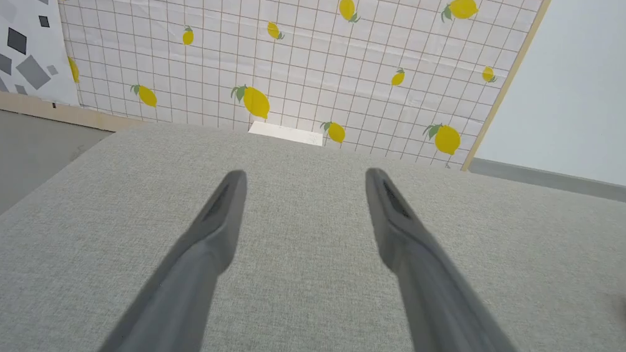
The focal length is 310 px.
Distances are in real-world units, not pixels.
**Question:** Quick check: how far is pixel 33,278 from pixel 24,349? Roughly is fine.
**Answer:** Approx. 0.05 metres

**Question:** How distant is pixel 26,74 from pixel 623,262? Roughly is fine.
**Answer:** Approx. 1.30 metres

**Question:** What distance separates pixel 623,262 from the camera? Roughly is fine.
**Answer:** Approx. 0.32 metres

